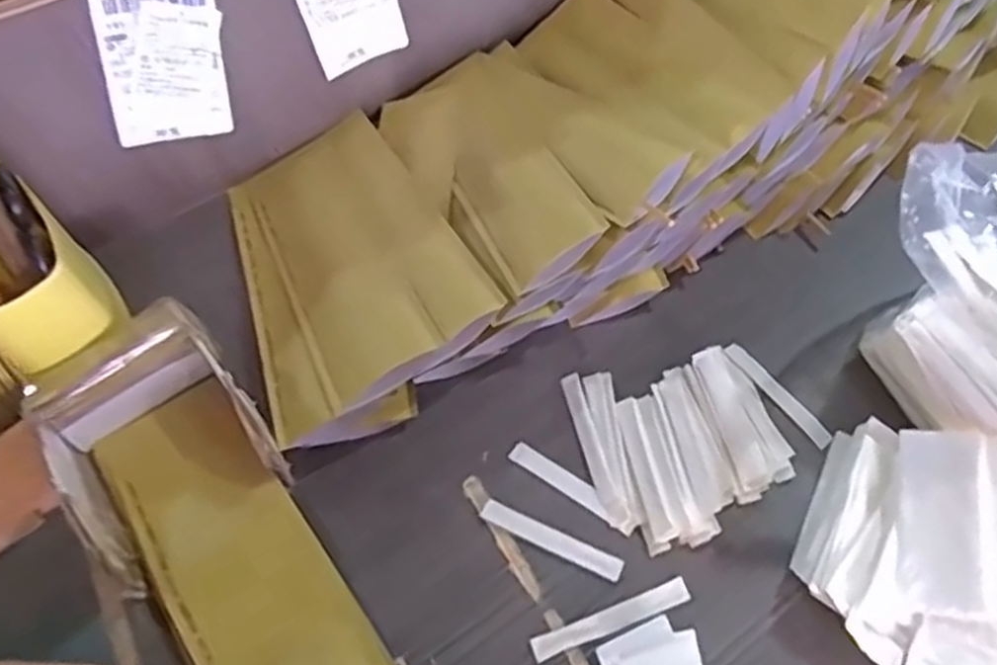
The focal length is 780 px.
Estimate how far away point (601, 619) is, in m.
0.440
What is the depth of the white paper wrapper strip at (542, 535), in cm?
47.2
